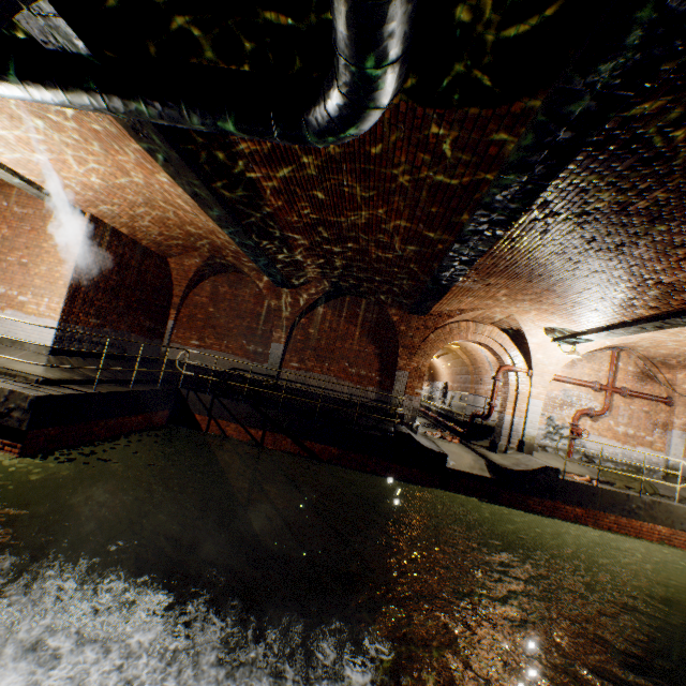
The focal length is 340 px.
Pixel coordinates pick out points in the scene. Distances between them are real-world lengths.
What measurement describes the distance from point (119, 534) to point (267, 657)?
5.37 metres

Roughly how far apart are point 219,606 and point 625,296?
40.9ft

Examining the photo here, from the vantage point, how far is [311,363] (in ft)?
44.7

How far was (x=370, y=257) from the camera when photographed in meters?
8.95

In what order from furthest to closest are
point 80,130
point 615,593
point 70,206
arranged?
1. point 615,593
2. point 70,206
3. point 80,130

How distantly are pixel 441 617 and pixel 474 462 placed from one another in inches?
179

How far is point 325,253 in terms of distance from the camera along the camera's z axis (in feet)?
30.8

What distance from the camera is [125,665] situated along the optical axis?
7.11 meters

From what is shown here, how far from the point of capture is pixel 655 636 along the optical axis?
989 centimetres

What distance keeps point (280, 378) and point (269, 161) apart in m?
9.35

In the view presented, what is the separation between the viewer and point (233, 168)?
5680 millimetres

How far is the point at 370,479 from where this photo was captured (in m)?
10.9

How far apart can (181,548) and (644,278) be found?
45.0 feet

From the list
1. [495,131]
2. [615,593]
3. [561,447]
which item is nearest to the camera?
[495,131]

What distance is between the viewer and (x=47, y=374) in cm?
805

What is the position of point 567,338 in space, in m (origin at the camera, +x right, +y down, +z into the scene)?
(7.21, -0.15, 11.02)

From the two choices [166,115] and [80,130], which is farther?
[80,130]

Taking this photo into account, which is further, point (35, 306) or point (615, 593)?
point (615, 593)

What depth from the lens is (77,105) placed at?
13.1ft

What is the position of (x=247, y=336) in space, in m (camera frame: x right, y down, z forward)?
(-3.89, -0.28, 13.91)

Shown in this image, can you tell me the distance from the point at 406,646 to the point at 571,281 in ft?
33.0

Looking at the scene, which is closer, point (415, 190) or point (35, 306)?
point (415, 190)

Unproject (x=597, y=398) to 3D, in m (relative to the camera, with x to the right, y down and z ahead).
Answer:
(9.49, 2.06, 12.78)
